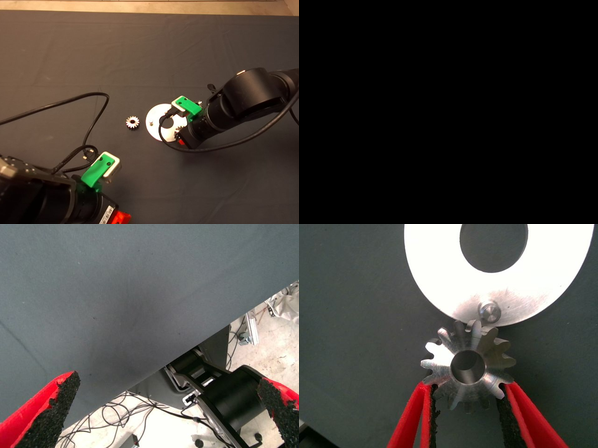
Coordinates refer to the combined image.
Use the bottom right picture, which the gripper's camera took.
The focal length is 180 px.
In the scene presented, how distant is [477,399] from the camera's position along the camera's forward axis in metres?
0.081

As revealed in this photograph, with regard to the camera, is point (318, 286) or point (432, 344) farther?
point (318, 286)

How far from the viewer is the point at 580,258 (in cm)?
12.9

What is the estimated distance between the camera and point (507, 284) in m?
0.140

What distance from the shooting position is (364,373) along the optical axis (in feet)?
0.608

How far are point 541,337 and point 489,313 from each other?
0.210 ft

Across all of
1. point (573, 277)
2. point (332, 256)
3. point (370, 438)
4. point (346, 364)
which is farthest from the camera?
point (370, 438)

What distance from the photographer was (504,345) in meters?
0.081

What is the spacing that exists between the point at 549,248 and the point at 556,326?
62 mm

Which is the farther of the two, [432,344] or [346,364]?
[346,364]

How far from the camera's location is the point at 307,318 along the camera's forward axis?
0.582 ft

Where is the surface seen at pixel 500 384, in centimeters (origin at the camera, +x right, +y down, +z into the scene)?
(2.4, 2.1, 8.4)

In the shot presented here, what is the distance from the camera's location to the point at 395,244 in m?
0.148

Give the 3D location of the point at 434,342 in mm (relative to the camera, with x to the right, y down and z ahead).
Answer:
(-7, 2, 83)

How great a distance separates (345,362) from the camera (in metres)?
0.185

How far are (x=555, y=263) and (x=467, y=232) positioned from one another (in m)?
0.070

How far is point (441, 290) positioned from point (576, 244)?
103 mm
